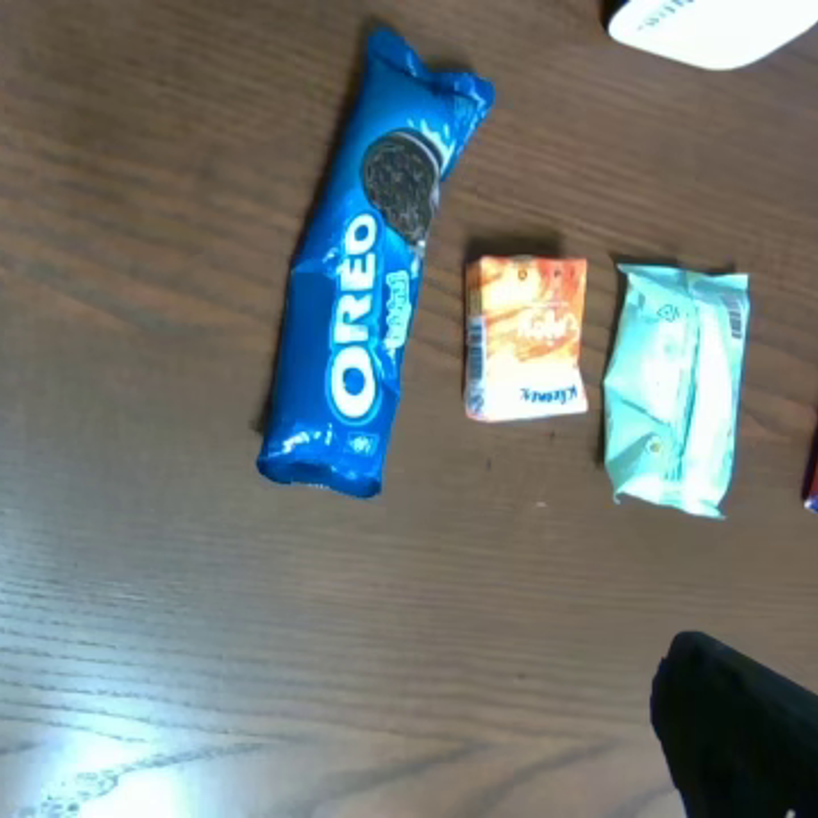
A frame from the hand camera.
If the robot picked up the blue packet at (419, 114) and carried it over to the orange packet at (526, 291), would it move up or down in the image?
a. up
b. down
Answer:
b
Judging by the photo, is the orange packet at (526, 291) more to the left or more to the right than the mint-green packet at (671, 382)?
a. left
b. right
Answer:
a
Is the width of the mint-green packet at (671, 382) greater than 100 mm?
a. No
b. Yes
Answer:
a
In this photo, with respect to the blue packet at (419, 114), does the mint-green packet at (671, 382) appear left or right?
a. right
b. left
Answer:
a
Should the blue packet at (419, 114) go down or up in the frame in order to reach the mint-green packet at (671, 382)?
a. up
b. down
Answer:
b
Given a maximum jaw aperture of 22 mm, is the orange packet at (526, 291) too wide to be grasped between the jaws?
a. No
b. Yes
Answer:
b
